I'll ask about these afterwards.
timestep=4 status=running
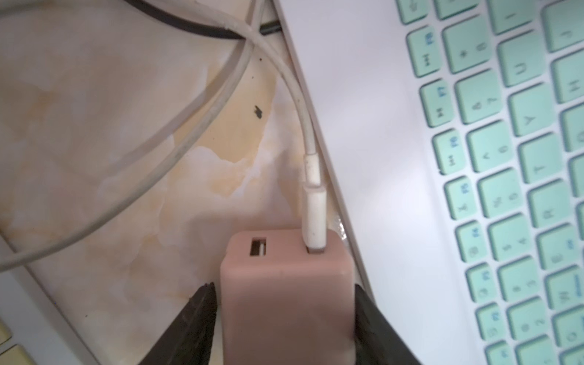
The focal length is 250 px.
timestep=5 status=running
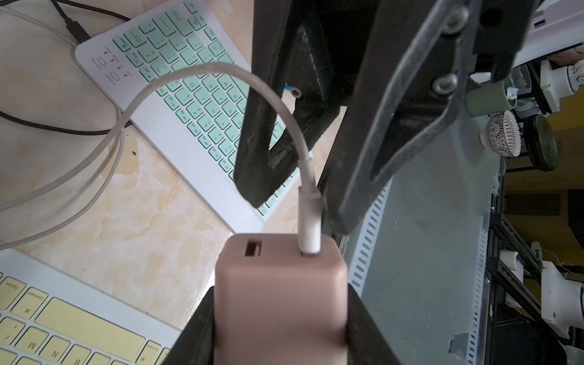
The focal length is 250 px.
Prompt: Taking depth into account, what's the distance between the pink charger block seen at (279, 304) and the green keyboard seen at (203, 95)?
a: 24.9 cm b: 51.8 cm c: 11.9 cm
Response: a

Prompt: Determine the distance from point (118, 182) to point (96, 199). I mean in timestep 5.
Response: 2.2 cm.

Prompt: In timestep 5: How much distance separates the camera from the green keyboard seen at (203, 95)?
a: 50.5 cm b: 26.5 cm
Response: b

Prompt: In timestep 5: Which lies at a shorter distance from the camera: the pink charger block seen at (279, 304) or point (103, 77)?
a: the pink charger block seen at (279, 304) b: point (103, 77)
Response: a

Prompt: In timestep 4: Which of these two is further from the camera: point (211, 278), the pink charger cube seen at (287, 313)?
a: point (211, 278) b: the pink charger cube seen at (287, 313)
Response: a

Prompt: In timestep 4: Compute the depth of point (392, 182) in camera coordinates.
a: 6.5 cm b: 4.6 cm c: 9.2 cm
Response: c

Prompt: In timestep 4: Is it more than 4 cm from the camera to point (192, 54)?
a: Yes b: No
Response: a

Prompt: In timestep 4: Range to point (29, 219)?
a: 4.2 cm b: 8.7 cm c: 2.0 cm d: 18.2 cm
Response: b

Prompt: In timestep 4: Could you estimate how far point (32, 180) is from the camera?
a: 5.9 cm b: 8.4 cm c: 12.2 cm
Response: b

